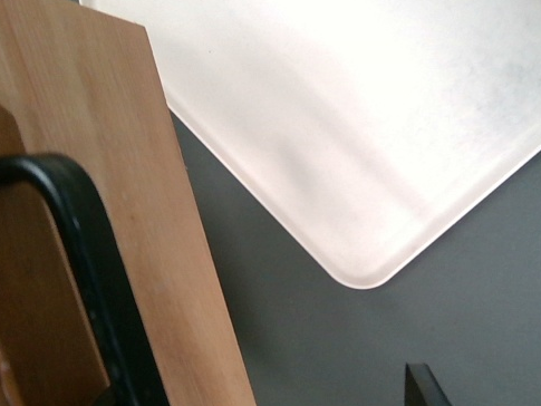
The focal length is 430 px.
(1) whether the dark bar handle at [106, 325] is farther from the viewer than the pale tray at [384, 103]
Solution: no
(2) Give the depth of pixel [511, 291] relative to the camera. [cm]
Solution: 32.0
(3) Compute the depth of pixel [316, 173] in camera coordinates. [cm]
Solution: 36.1
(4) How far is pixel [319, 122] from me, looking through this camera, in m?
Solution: 0.351
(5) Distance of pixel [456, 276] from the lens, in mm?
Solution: 335
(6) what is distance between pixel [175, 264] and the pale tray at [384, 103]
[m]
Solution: 0.215
